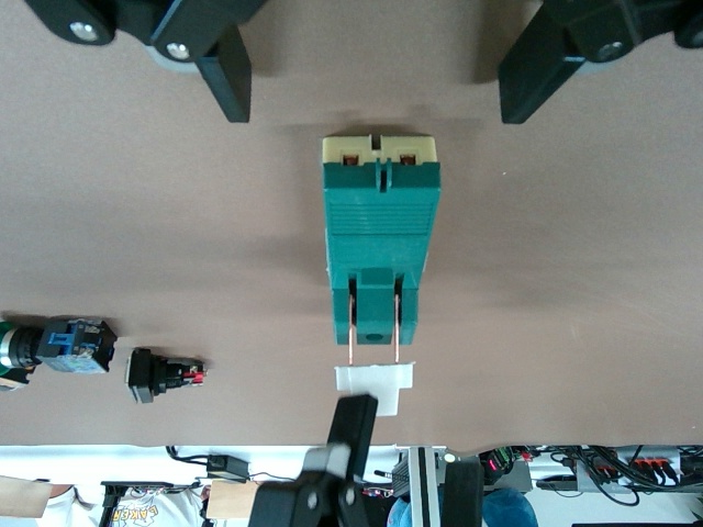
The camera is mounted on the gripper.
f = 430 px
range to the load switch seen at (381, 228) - 169 mm
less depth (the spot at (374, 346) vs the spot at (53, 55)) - the spot at (53, 55)
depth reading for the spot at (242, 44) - 136 mm
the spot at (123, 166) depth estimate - 183 mm
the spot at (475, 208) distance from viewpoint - 203 mm
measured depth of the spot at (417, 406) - 496 mm
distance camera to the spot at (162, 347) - 355 mm
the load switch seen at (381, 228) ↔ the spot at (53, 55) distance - 128 mm
